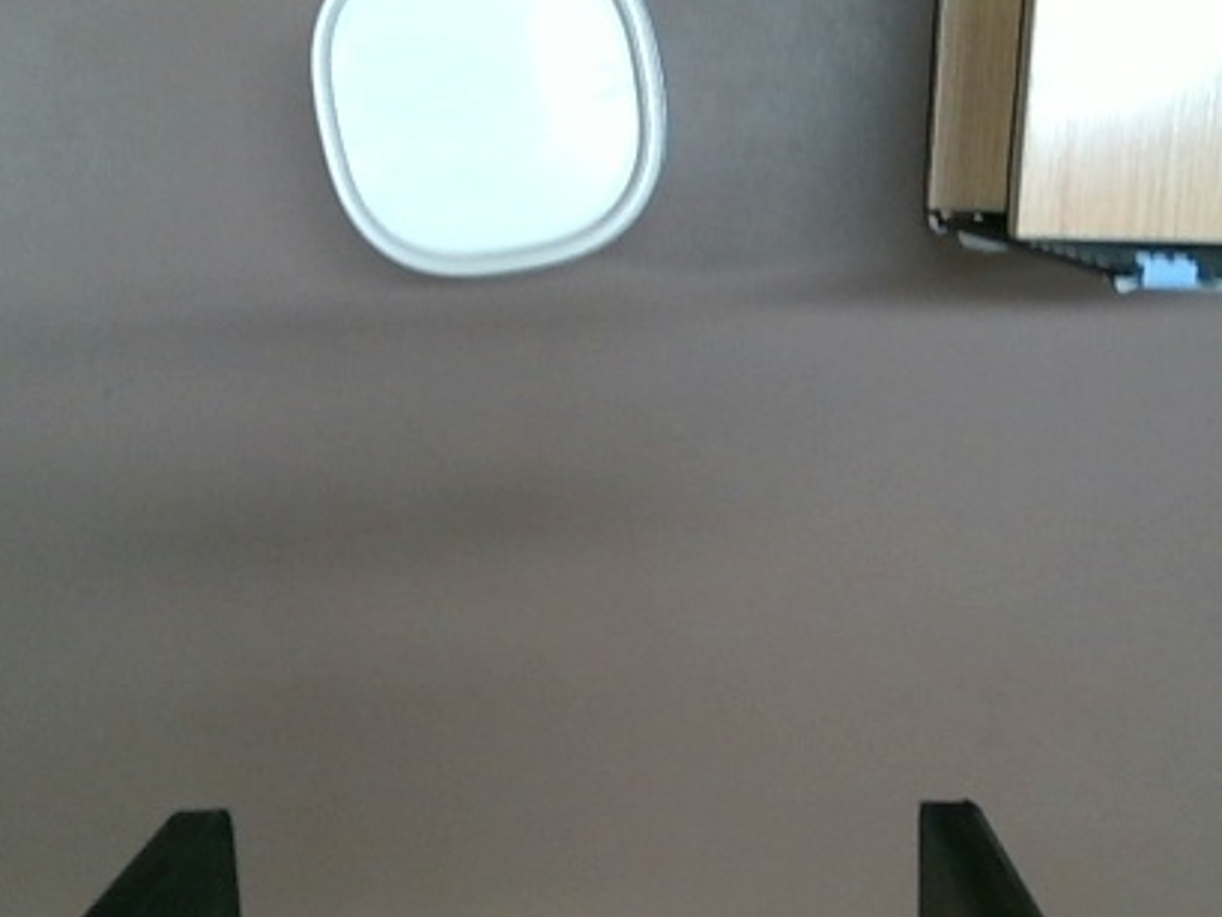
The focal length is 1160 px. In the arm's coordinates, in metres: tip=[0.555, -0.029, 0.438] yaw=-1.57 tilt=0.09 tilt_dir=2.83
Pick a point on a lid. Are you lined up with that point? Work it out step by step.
Lid: pixel (485, 67)
Spot straight below the gripper: (668, 322)
Gap right in the image ≈ -0.064 m
Gap up in the image ≈ 0.118 m
Image right, in the arm's axes = (cos(yaw), sin(yaw)) = (cos(-1.57), sin(-1.57)) = (0.001, -1.000)
Image up, in the arm's axes = (-sin(yaw), cos(yaw)) = (1.000, 0.001)
Move = gap right × image right + gap up × image up = -0.064 × (0.001, -1.000) + 0.118 × (1.000, 0.001) = (0.118, 0.064) m
New position = tip + move = (0.555, -0.029) + (0.118, 0.064) = (0.673, 0.035) m
Length of the move = √(0.118² + 0.064²) = 0.134 m
Lined up (within 0.02 m)? 0.134 ≥ 0.02, so no
